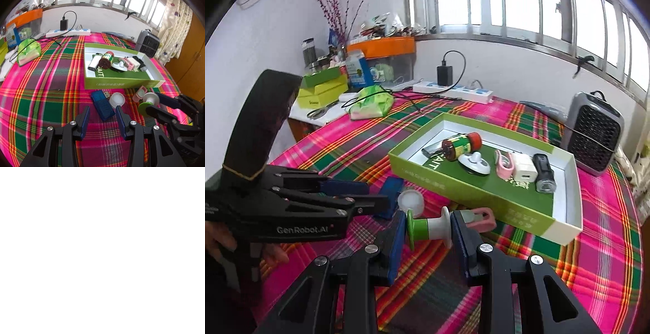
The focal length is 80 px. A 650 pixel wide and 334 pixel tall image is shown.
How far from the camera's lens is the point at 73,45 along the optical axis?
25.4cm

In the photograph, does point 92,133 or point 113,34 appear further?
point 113,34

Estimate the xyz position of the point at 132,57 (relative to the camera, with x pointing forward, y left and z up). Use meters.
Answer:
(0.259, -0.110, 0.109)

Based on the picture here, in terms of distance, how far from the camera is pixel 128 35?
1.905 ft

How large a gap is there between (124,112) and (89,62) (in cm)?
15.4

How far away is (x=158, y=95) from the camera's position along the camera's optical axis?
11.1 centimetres

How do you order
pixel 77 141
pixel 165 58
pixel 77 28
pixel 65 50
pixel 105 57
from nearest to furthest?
pixel 77 141, pixel 105 57, pixel 65 50, pixel 77 28, pixel 165 58

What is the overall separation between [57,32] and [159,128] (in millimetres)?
495

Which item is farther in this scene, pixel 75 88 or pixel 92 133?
pixel 75 88

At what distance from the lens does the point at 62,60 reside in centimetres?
19.4

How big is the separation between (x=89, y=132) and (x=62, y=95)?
3.25 inches

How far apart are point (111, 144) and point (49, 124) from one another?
10.8 cm

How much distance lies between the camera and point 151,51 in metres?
0.290

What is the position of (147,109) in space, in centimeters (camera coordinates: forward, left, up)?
(9.8, -6.5, -3.1)

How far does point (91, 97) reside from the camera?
137mm

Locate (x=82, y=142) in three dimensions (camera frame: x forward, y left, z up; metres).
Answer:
(0.098, 0.030, -0.084)

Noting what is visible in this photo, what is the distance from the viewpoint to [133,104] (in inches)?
6.25

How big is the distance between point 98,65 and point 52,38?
1.071 feet

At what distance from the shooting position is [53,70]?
167 millimetres

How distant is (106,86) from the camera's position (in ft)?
0.514

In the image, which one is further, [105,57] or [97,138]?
[105,57]

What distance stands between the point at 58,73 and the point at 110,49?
0.579 feet

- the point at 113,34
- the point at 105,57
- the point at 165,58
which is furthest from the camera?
the point at 165,58
